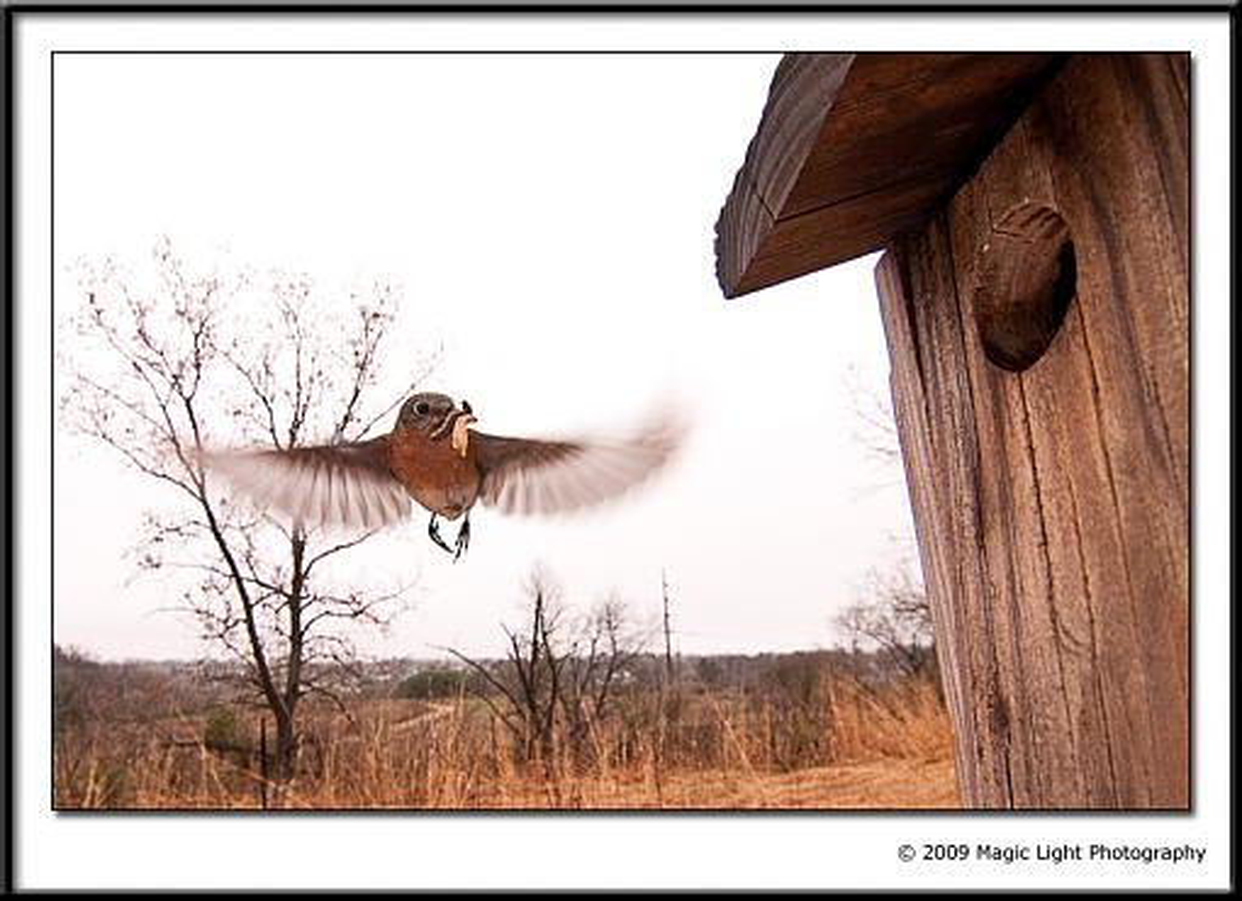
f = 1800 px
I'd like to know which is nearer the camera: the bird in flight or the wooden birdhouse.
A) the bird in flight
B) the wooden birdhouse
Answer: B
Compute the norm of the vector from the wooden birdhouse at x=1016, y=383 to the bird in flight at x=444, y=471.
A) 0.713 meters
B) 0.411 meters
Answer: B
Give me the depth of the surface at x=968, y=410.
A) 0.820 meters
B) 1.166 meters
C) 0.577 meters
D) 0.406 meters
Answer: C
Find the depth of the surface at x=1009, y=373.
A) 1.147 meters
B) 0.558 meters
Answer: B
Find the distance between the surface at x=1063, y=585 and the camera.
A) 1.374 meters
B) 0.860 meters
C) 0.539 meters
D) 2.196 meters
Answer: C
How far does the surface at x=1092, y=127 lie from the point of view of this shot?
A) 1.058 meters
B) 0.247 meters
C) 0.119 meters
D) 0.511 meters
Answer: D
